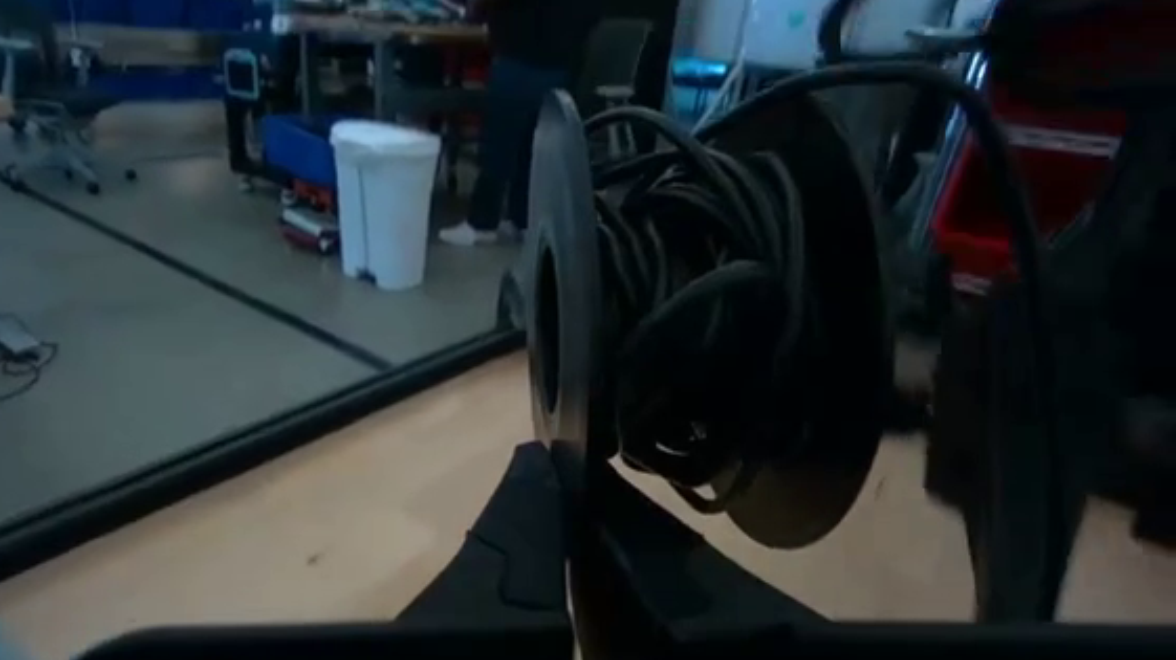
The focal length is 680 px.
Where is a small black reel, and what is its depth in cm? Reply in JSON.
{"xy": [707, 323], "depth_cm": 10.0}
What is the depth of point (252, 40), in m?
3.621
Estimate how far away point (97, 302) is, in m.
2.530
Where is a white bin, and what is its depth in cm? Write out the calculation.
Pixel: (386, 154)
Edges: (384, 124), (384, 288)
Size in the image = 288 - 124 = 164 px
Real size: about 66.9 cm
Distance from the camera = focal length * real size / size in the image = 680 * 66.9 / 164 = 277.4 cm
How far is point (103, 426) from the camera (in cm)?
181.6
